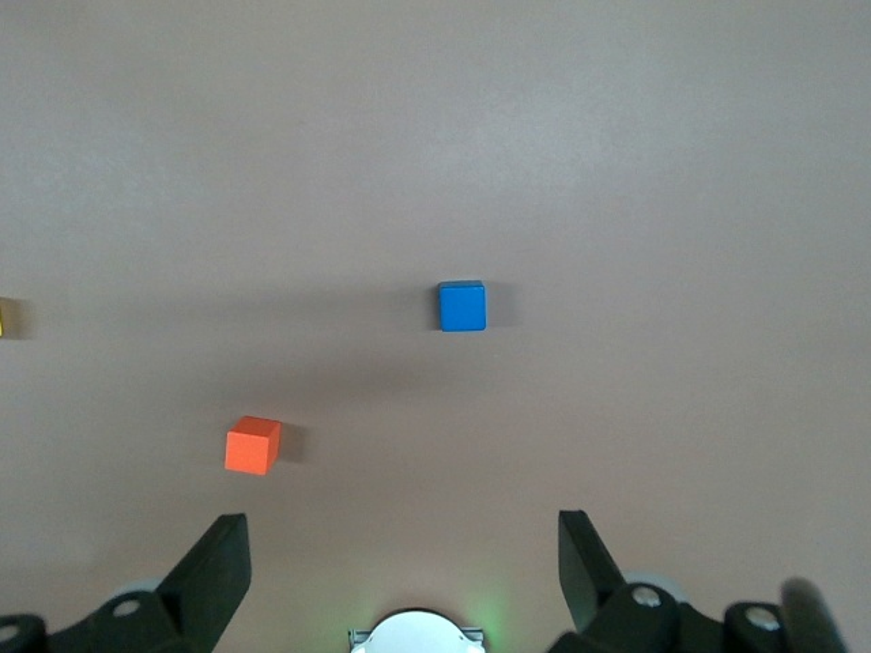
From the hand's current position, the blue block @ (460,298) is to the right.
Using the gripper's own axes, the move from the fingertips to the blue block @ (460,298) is 3.9 cm right, 4.4 cm up and 42.0 cm forward.
